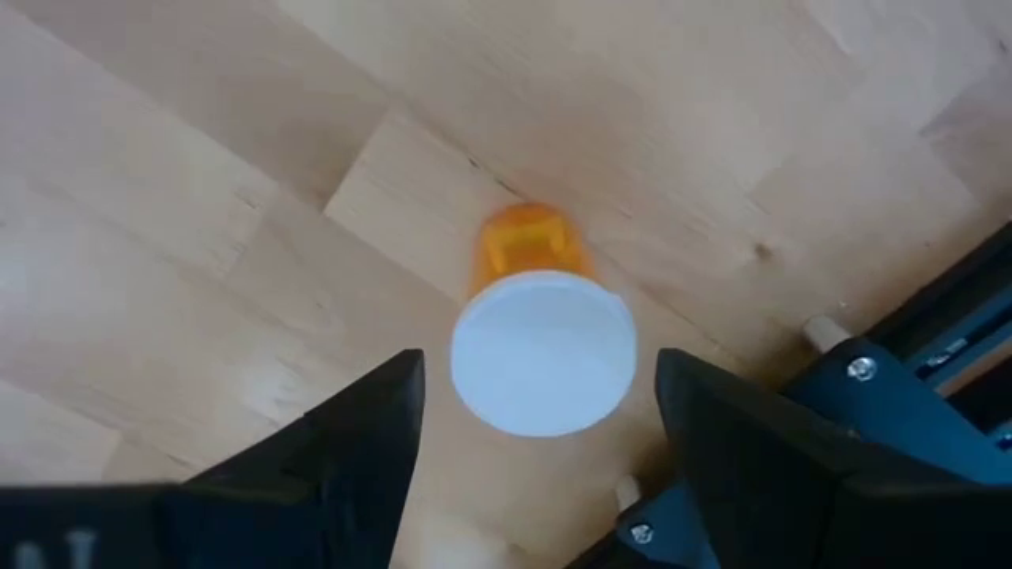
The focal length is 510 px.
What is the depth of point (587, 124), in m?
0.161
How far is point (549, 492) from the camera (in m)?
0.235
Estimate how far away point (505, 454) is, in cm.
22.5
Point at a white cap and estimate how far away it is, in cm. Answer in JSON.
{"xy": [543, 350], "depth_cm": 12.0}
